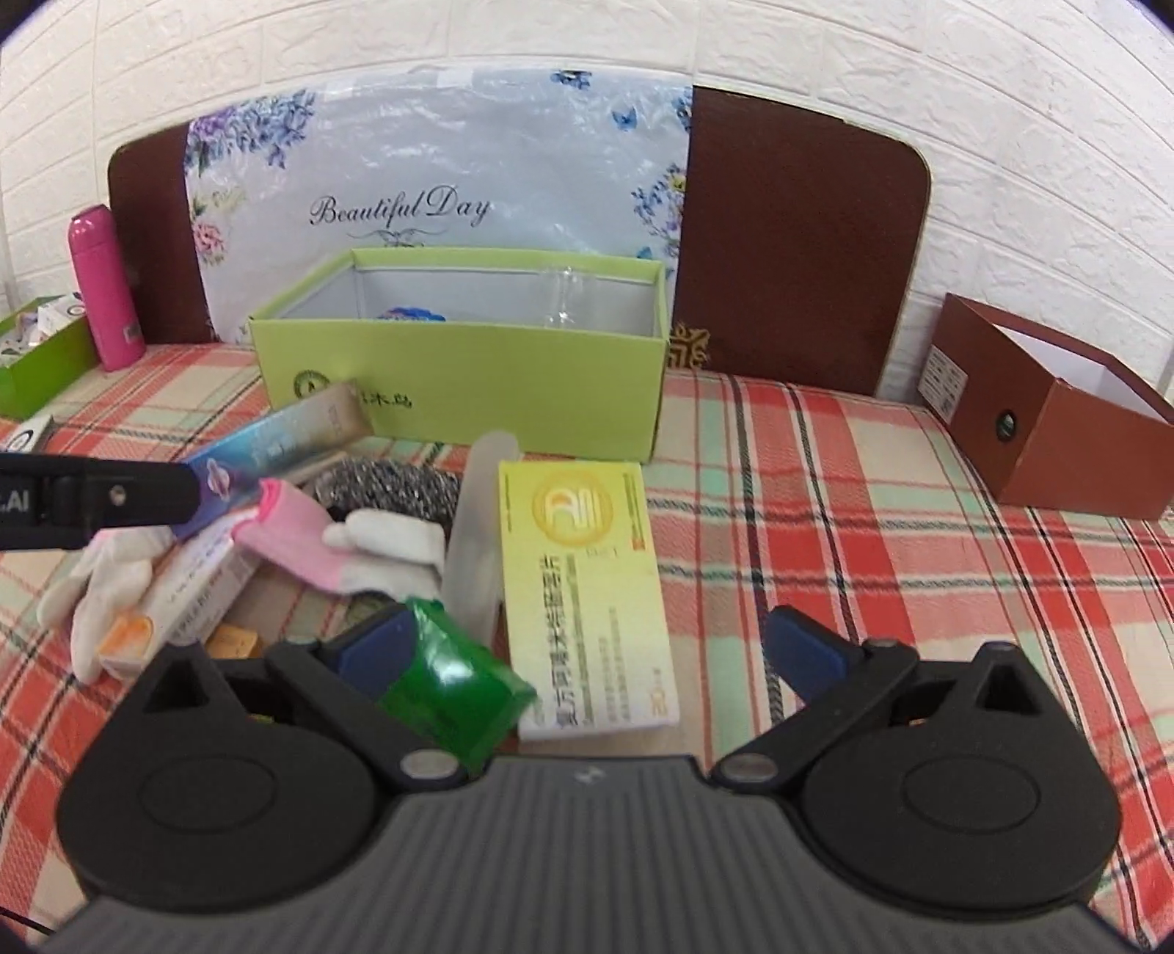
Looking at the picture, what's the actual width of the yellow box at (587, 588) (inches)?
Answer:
Something like 2.6 in.
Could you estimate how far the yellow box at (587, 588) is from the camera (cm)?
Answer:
The yellow box at (587, 588) sits about 22.1 cm away.
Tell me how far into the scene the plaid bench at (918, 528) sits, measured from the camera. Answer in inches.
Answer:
Approximately 12.5 in.
